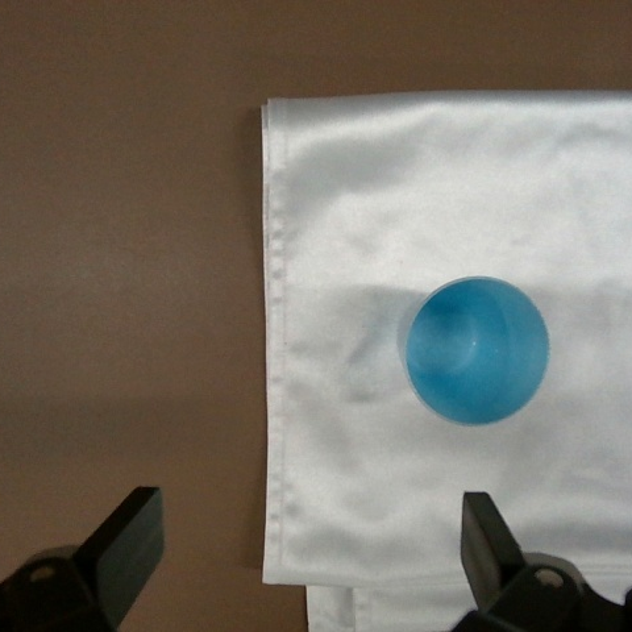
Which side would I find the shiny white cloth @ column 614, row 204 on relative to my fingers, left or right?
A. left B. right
B
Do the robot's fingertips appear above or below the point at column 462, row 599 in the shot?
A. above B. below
A
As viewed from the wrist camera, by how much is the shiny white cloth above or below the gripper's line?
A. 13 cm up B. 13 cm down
A
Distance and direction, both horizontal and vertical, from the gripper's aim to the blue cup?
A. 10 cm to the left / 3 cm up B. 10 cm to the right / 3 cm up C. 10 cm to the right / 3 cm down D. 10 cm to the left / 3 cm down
B
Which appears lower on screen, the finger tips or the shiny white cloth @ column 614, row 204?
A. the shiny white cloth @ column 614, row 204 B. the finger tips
B
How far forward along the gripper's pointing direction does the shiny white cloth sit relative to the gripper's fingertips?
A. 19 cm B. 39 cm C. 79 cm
A
